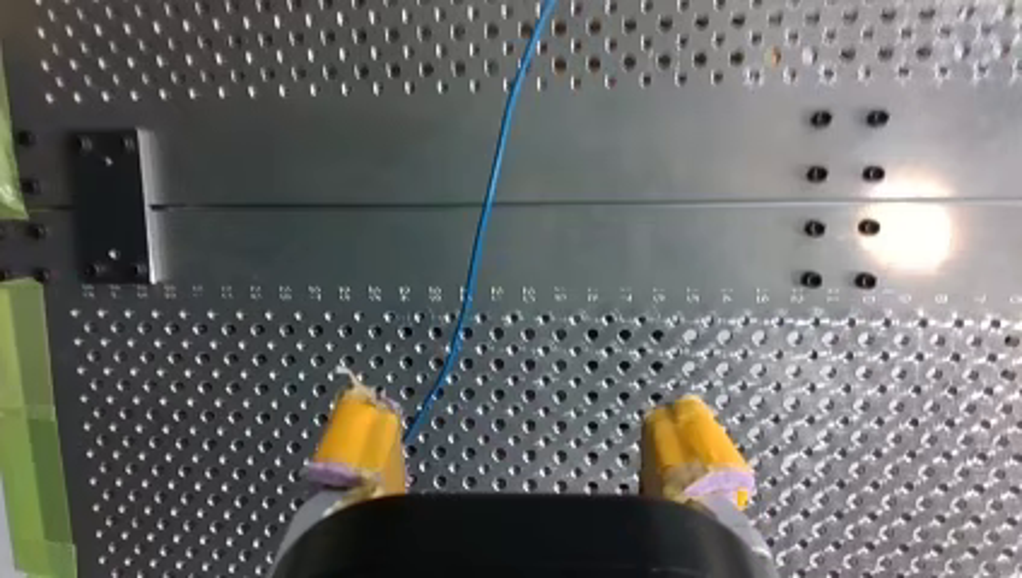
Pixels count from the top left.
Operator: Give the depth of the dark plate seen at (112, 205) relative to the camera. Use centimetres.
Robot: 47.4 cm
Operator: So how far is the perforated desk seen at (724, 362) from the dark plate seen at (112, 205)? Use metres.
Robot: 0.403 m
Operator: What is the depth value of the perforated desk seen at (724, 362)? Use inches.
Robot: 17.4 in
